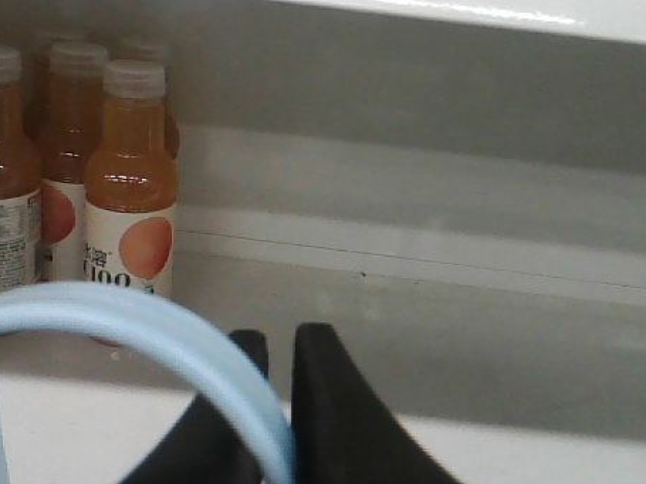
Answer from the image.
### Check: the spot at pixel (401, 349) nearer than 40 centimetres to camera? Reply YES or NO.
NO

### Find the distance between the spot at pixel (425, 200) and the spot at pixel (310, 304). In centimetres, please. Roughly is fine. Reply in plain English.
From the spot at pixel (425, 200) to the spot at pixel (310, 304) it is 15 centimetres.

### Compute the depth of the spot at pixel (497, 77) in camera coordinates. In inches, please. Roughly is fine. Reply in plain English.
Relative to the camera, the spot at pixel (497, 77) sits at a depth of 24 inches.

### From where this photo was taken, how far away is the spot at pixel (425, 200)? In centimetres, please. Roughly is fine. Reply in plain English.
The range from the camera to the spot at pixel (425, 200) is 65 centimetres.

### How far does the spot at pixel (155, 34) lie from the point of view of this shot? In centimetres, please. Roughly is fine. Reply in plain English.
Seen from the camera, the spot at pixel (155, 34) lies at a depth of 58 centimetres.

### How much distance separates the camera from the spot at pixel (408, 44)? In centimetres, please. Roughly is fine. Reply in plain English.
From the viewpoint of this photo, the spot at pixel (408, 44) is 59 centimetres away.

